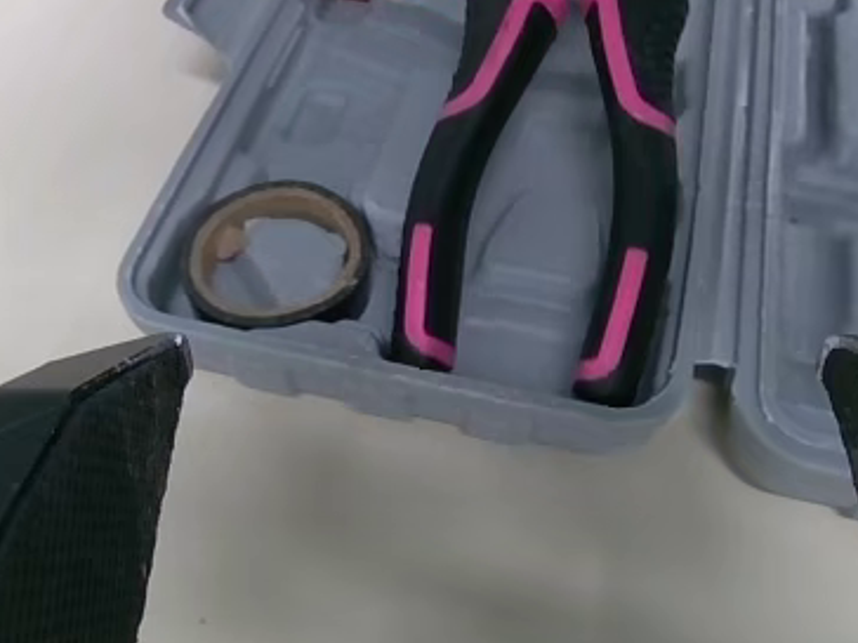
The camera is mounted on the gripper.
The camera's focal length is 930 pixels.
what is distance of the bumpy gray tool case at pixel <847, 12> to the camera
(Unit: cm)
25.0 cm

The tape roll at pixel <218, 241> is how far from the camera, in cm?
21.5 cm

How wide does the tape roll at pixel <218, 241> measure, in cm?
4.2 cm

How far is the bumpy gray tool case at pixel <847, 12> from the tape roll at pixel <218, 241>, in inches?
7.0 in

